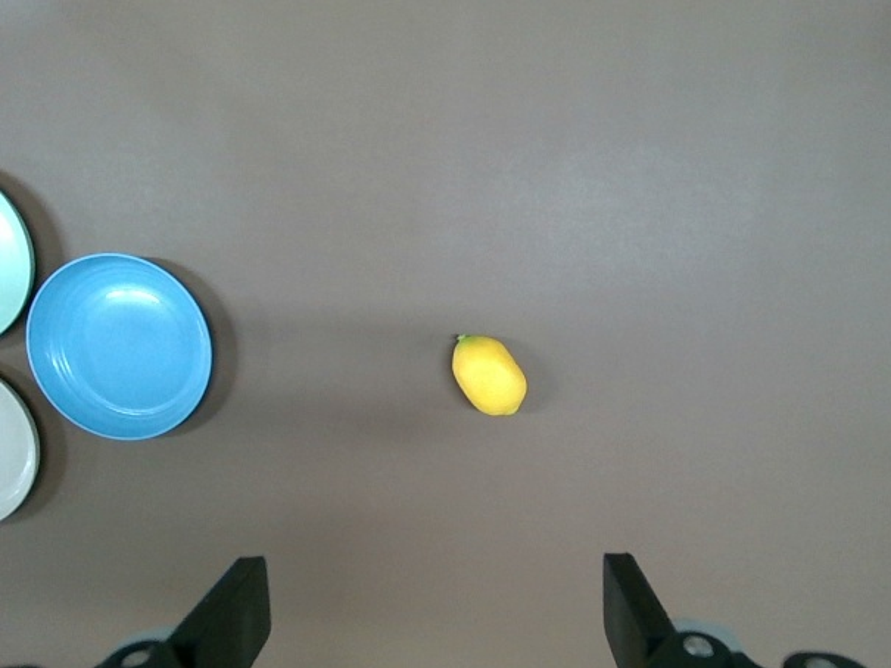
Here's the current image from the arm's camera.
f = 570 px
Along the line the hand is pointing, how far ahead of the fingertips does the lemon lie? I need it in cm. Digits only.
38.4
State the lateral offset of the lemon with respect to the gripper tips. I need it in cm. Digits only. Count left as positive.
-2.8
